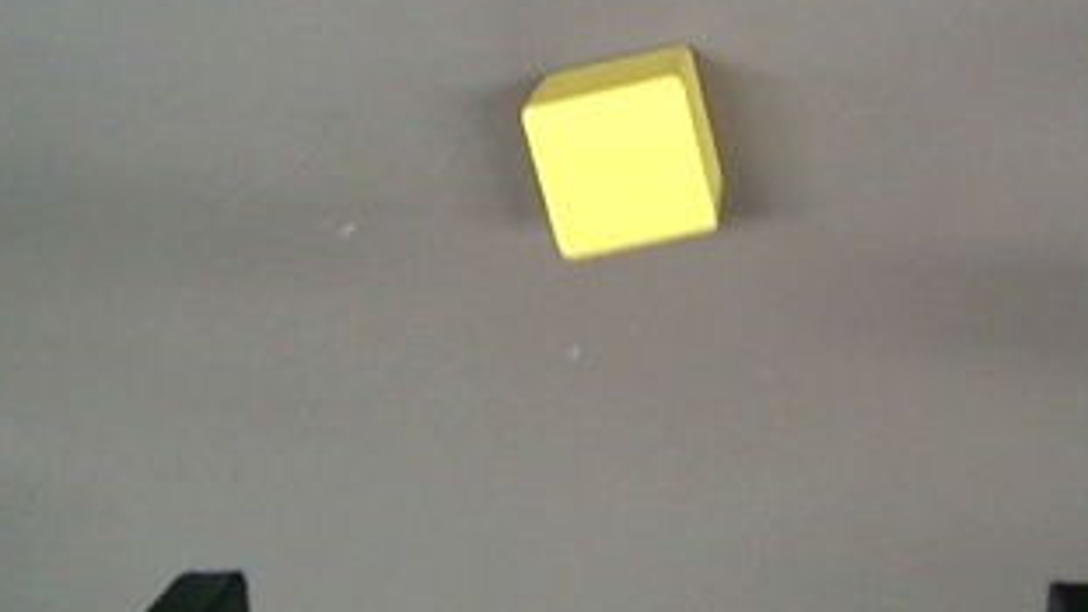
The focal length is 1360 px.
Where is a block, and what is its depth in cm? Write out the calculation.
Pixel: (613, 127)
Edges: (538, 173), (712, 134)
Apparent size = √((712 − 538)² + (173 − 134)²) = 178 px
Physical size ≈ 5.4 cm
Distance from the camera = focal length × physical size / apparent size = 1360 × 5.4 / 178 = 41.3 cm
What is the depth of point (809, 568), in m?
0.497
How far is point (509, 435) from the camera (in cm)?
48.7
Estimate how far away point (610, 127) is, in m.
0.408
